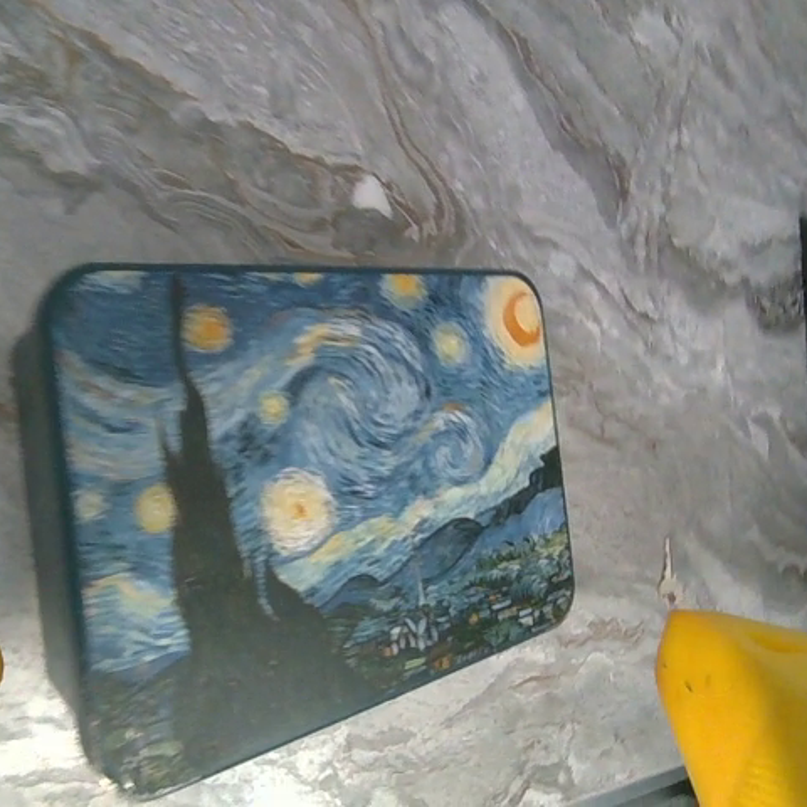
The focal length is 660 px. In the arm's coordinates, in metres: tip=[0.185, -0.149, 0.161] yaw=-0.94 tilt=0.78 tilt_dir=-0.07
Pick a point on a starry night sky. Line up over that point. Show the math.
Starry night sky: at (372, 382)
Where the gripper would land: (150, 582)
Gap right in the image ≈ 0.065 m
Gap up in the image ≈ 0.054 m
Image right, in the arm's axes = (cos(yaw), sin(yaw)) = (cos(-0.94), sin(-0.94)) = (0.590, -0.808)
Image up, in the arm's axes = (-sin(yaw), cos(yaw)) = (0.808, 0.590)
Move = gap right × image right + gap up × image up = 0.065 × (0.590, -0.808) + 0.054 × (0.808, 0.590) = (0.082, -0.021) m
Goal = tip + move = (0.185, -0.149) + (0.082, -0.021) = (0.267, -0.170) m
Length of the move = √(0.082² + (-0.021)²) = 0.085 m
Lined up before moving (within 0.02 m)? 0.085 ≥ 0.02, so no
